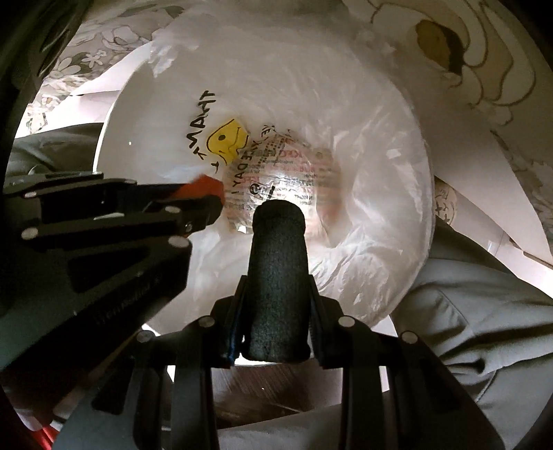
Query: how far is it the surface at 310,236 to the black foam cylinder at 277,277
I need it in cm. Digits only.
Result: 26.3
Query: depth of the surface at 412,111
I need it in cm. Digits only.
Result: 7.3
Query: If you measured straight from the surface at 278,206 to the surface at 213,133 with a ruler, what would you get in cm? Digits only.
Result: 18.8
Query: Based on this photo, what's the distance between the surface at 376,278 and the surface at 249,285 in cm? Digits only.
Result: 8.2
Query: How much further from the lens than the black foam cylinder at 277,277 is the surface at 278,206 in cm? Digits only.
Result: 2.1
